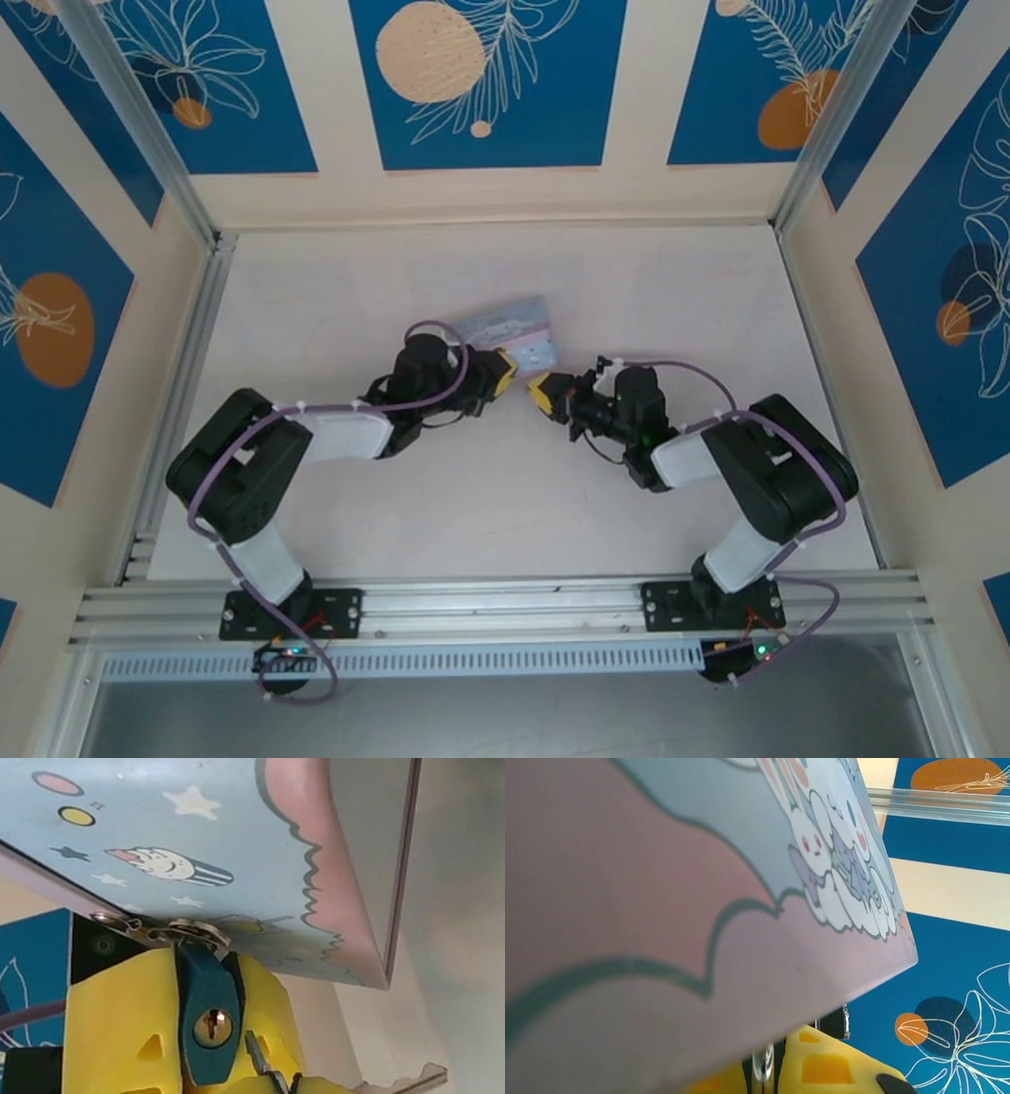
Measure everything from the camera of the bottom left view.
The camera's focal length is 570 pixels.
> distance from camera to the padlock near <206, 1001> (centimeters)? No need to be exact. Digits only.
12
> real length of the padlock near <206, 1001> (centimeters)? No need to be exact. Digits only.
3
